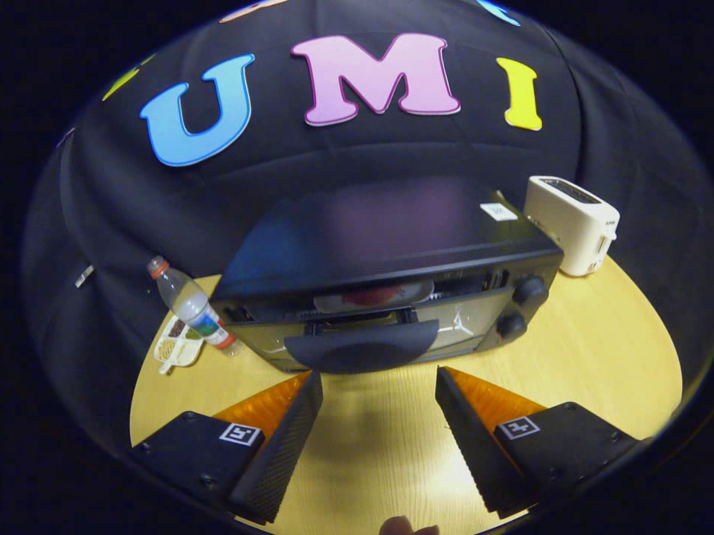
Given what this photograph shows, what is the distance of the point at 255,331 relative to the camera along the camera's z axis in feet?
0.67

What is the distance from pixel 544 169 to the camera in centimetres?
54.6

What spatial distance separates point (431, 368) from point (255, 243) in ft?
0.91

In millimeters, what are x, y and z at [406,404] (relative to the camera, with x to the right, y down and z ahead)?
(57, 193, 250)

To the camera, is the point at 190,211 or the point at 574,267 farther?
the point at 190,211

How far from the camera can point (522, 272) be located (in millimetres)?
172

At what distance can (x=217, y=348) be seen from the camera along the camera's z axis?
32.0 centimetres

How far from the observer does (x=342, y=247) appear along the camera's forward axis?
0.21m

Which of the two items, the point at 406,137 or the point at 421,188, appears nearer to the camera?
the point at 421,188

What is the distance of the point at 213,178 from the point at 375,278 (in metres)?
0.56

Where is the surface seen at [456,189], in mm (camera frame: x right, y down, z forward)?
(128, -119, 287)

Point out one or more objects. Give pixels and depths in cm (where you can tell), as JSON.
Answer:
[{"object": "dark handle", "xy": [361, 348]}, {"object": "wooden table", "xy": [587, 357]}, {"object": "white toaster", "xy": [571, 221], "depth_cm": 30.5}, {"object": "clear water bottle", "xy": [192, 305]}, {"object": "small white snack tray", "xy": [178, 348], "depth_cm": 35.5}, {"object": "black toaster oven", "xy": [387, 253], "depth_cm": 19.4}]

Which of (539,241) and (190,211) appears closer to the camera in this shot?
(539,241)

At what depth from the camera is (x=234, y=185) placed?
1.691ft

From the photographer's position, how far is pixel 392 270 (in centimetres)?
17.6

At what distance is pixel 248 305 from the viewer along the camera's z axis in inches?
7.44

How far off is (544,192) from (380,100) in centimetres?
41.8
